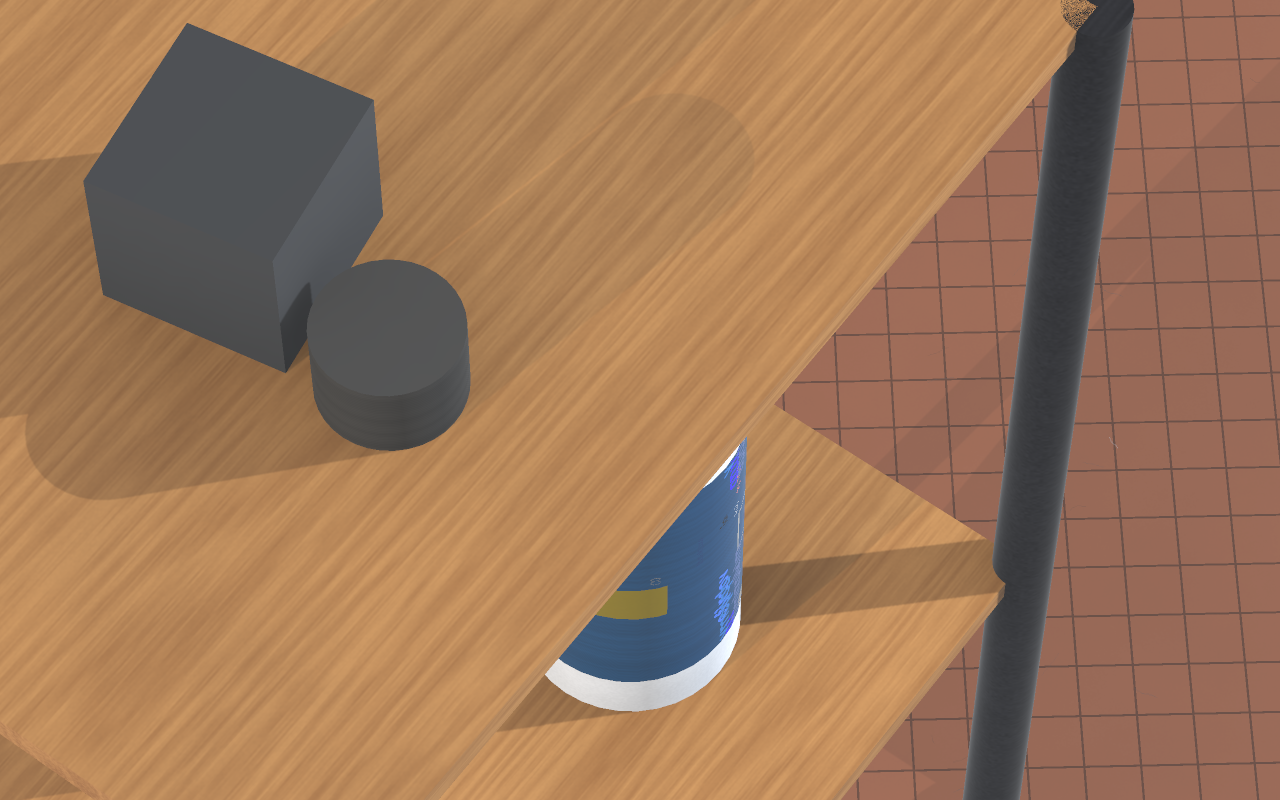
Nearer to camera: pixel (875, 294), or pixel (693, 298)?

Pixel (693, 298) is nearer.

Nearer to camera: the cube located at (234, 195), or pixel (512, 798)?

The cube located at (234, 195) is nearer.

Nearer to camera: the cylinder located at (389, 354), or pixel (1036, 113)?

The cylinder located at (389, 354) is nearer.

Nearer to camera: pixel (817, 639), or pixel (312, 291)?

Pixel (312, 291) is nearer.

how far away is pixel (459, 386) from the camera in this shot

I'd say 944 mm.

